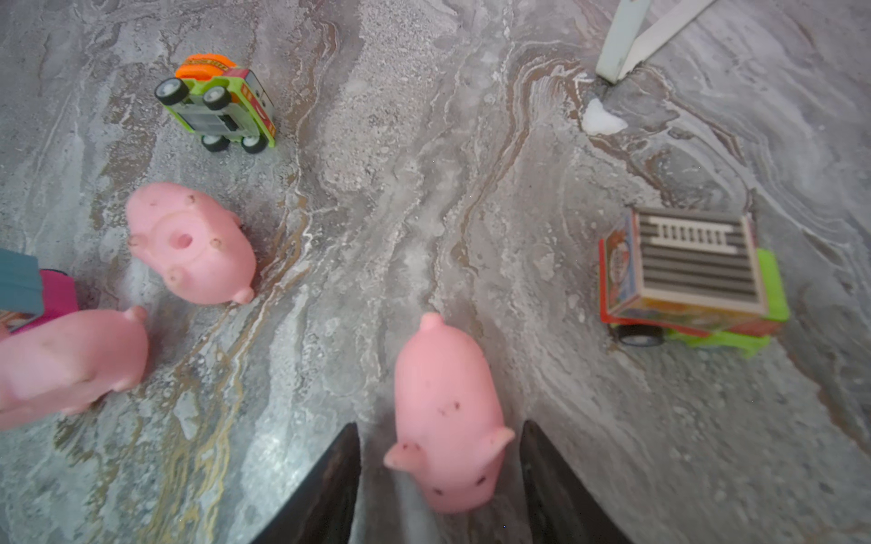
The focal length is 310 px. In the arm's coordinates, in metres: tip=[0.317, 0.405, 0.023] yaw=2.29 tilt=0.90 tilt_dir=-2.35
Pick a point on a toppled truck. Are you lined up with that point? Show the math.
Toppled truck: pixel (219, 105)
Spot straight below the gripper: (437, 441)
Gap right in the image ≈ -0.094 m
Gap up in the image ≈ 0.119 m
Image right, in the arm's axes = (cos(yaw), sin(yaw)) = (cos(2.29), sin(2.29)) = (-0.659, 0.752)
Image up, in the arm's axes = (-sin(yaw), cos(yaw)) = (-0.752, -0.659)
Move = gap right × image right + gap up × image up = -0.094 × (-0.659, 0.752) + 0.119 × (-0.752, -0.659) = (-0.028, -0.149) m
New position = tip + move = (0.317, 0.405) + (-0.028, -0.149) = (0.289, 0.256) m
Distance to move = √((-0.028)² + (-0.149)²) = 0.152 m
Lined up (within 0.02 m)? 0.152 ≥ 0.02, so no
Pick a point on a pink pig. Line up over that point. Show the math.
Pink pig: pixel (442, 373)
Spot straight below the gripper: (437, 441)
Gap right in the image ≈ 0.002 m
Gap up in the image ≈ 0.016 m
Image right, in the arm's axes = (cos(yaw), sin(yaw)) = (cos(2.29), sin(2.29)) = (-0.659, 0.752)
Image up, in the arm's axes = (-sin(yaw), cos(yaw)) = (-0.752, -0.659)
Move = gap right × image right + gap up × image up = 0.002 × (-0.659, 0.752) + 0.016 × (-0.752, -0.659) = (-0.013, -0.009) m
New position = tip + move = (0.317, 0.405) + (-0.013, -0.009) = (0.304, 0.396) m
Distance to move = √((-0.013)² + (-0.009)²) = 0.016 m
Lined up already (within 0.02 m)? 0.016 < 0.02, so yes
